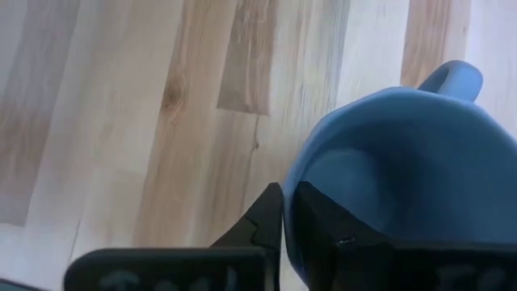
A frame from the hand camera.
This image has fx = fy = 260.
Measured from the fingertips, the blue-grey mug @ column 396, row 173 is 7 centimetres away.
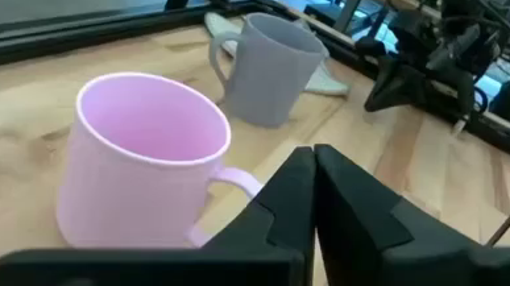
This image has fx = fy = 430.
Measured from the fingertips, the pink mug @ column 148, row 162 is 12 centimetres away.
